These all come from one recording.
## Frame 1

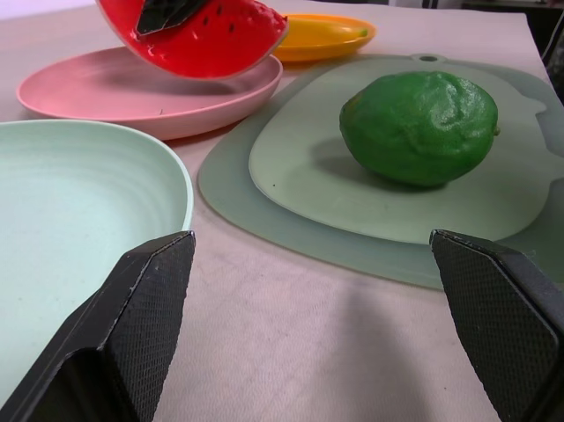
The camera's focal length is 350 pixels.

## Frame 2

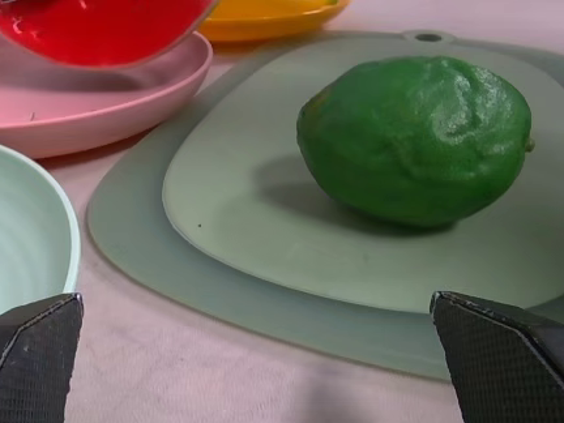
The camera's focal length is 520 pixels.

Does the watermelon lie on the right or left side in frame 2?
left
